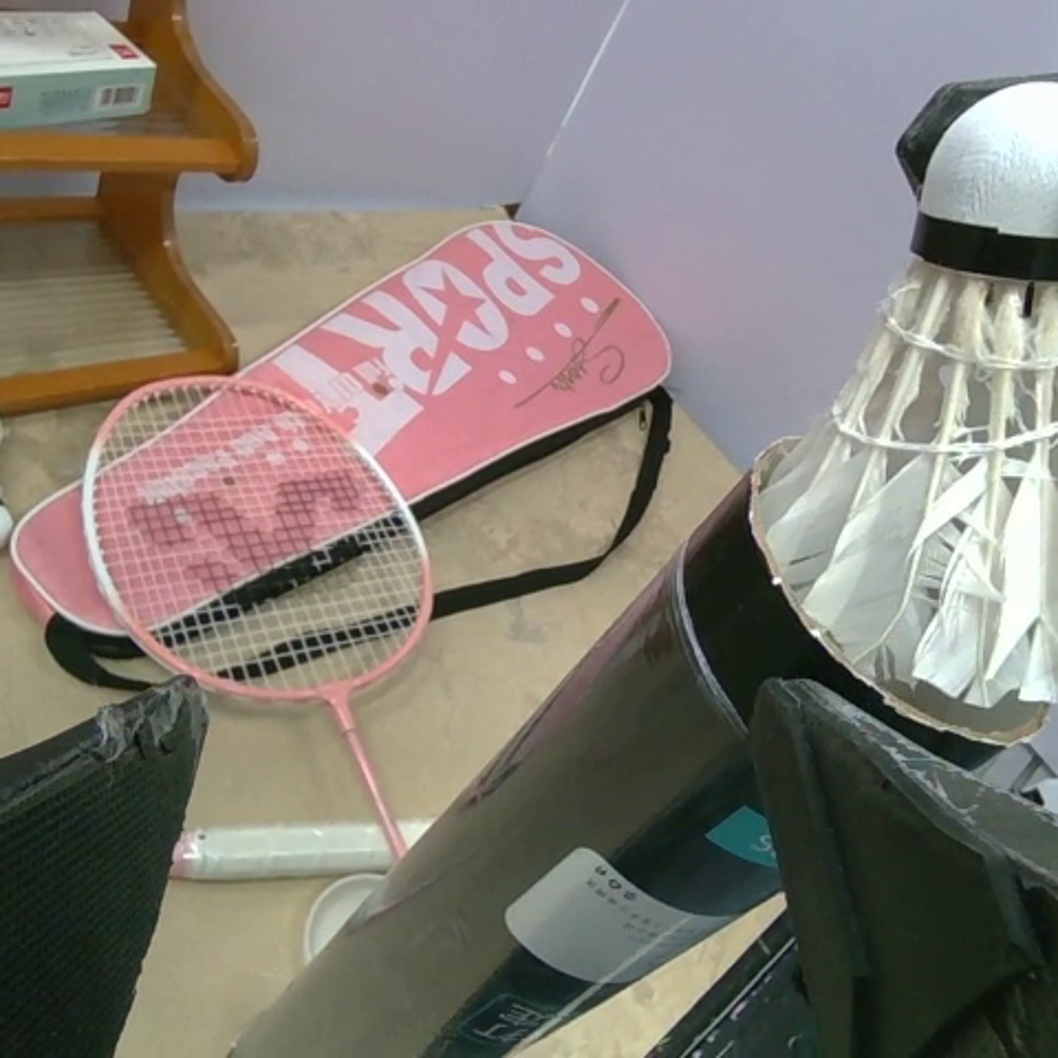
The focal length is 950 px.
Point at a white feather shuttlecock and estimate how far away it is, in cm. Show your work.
Location: (942, 508)
Edges: (934, 149), (948, 695)
Span in pixels = √((948 − 934)² + (695 − 149)²) = 546 px
True span ≈ 7.9 cm
Depth = focal length × true span / span in pixels = 950 × 7.9 / 546 = 13.7 cm
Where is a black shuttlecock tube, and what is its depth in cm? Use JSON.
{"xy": [591, 860], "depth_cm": 20.6}
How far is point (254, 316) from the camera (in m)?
0.73
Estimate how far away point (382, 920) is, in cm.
28.2
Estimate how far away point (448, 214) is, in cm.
98.2
